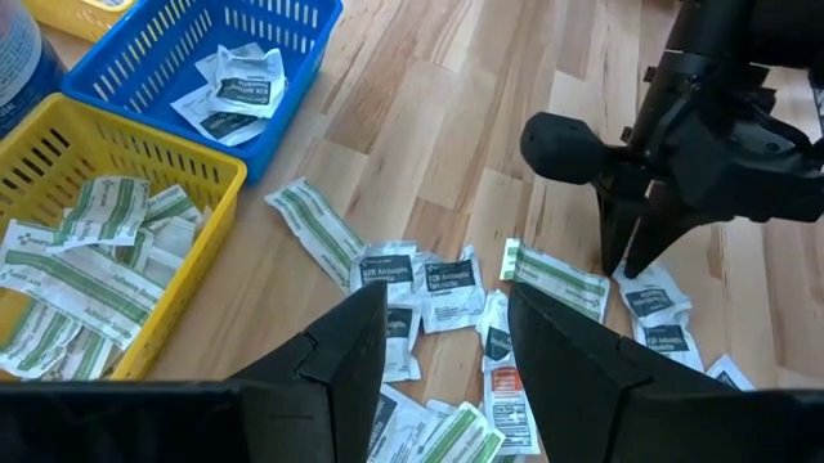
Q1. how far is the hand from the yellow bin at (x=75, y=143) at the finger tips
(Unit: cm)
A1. 25.7

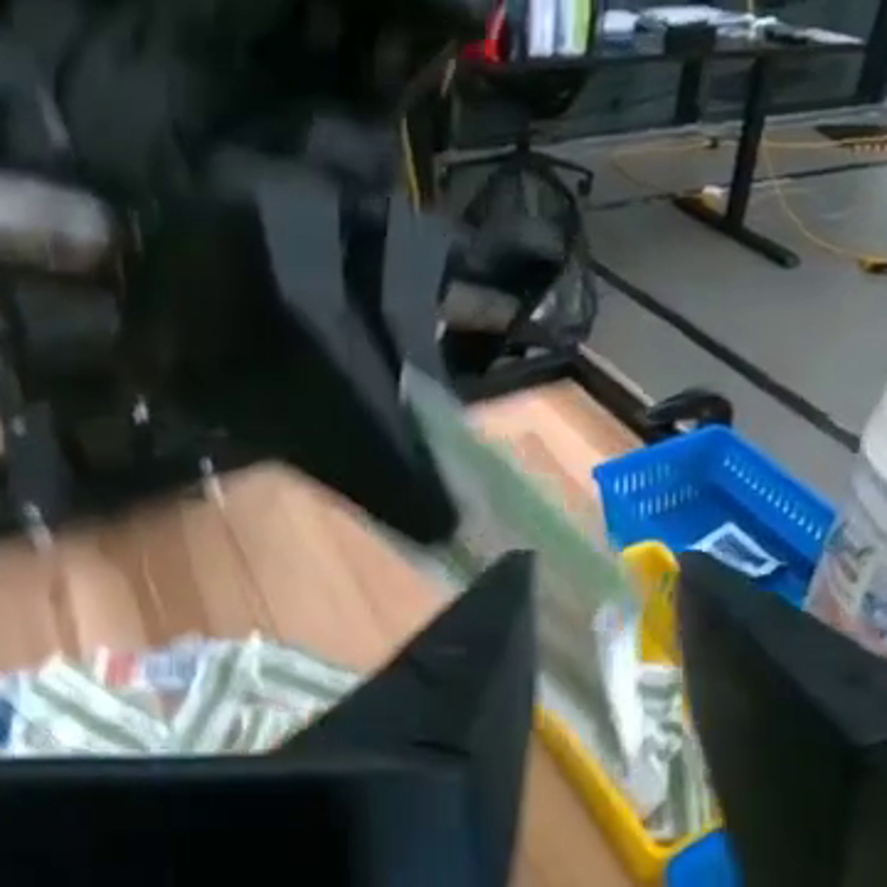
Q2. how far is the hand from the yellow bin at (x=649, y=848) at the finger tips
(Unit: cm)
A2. 25.5

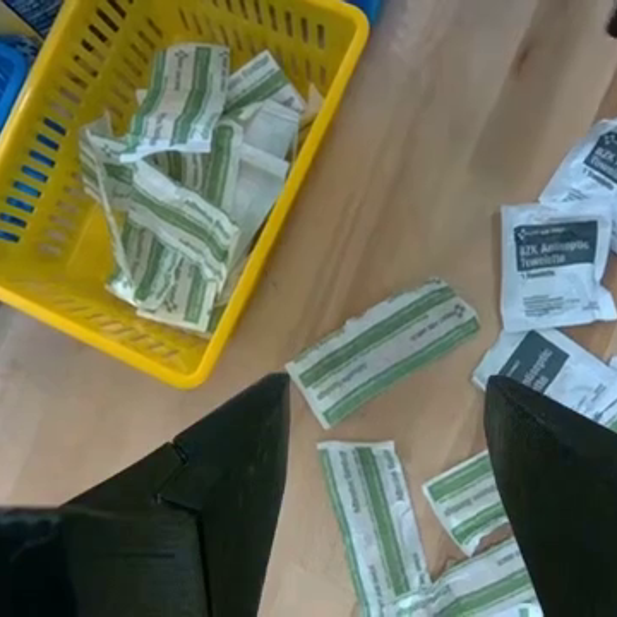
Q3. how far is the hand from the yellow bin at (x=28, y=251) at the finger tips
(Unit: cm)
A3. 19.8

